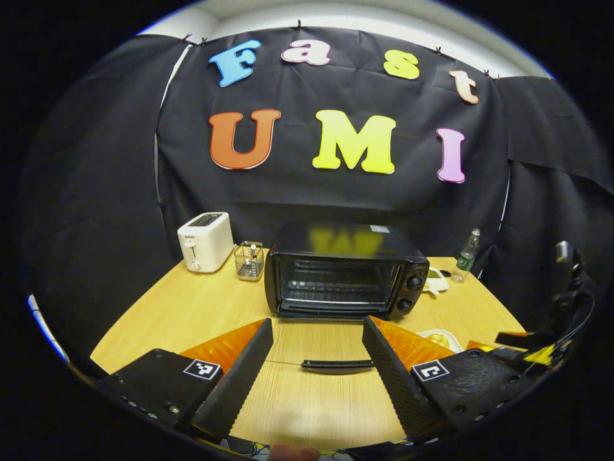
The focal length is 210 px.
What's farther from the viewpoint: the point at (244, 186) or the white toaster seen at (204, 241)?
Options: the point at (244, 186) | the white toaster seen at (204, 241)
the point at (244, 186)

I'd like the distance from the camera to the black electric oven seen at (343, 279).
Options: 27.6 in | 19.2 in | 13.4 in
19.2 in

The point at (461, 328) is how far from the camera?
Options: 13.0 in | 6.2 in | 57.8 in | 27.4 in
13.0 in

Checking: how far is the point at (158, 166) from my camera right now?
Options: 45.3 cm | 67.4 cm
67.4 cm

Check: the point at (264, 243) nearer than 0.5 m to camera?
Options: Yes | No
No

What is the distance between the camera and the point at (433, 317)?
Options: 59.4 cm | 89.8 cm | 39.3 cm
39.3 cm

